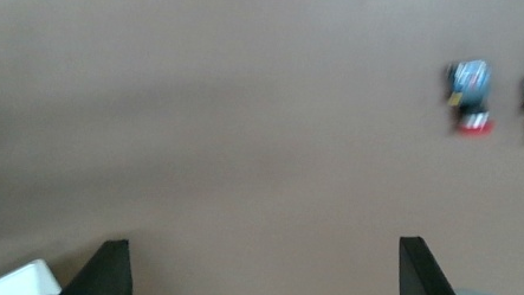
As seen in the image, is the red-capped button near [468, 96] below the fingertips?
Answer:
No.
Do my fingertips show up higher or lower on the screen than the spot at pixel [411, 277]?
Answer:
In the picture, the fingertips appear higher than the spot at pixel [411, 277].
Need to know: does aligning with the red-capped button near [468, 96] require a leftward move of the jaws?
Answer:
no
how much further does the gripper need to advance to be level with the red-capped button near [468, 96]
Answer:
The approach-axis offset between the TCP and the red-capped button near [468, 96] is 328 mm.
